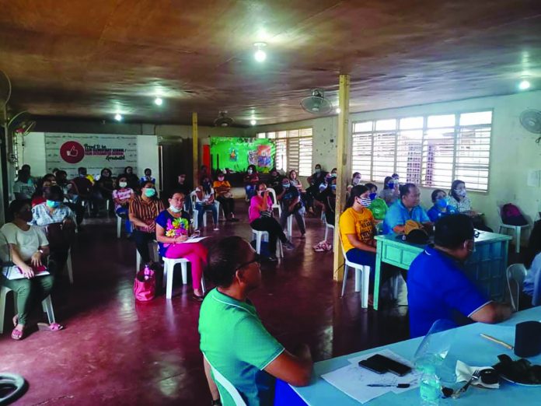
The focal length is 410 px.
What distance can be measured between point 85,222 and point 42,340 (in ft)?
20.1

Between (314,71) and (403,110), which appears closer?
(314,71)

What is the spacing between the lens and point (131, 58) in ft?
14.8

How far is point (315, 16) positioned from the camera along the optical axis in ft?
10.2

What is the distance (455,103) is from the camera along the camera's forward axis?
809 cm

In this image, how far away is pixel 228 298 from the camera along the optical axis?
1575mm

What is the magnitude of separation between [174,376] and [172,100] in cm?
641

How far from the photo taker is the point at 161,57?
444 centimetres

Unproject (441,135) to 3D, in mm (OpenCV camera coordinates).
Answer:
(3581, -1411, 8516)

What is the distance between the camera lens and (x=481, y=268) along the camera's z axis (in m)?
3.62

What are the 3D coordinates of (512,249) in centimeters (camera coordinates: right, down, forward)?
(407, 78, 682)

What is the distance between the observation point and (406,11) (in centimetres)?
298

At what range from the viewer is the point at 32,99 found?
841 centimetres

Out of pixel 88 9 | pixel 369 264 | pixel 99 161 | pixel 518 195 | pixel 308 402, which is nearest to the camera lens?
pixel 308 402

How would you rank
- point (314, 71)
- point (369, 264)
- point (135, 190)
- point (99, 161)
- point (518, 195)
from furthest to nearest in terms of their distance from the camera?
point (99, 161) → point (135, 190) → point (518, 195) → point (314, 71) → point (369, 264)

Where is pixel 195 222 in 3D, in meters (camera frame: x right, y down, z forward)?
(-1.50, 0.38, 8.12)

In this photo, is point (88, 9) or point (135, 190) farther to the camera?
point (135, 190)

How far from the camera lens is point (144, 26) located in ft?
11.0

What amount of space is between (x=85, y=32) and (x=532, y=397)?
398cm

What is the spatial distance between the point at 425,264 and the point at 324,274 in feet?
11.0

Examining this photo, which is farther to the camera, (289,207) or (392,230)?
(289,207)

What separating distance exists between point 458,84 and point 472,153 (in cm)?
220

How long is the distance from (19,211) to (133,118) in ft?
32.8
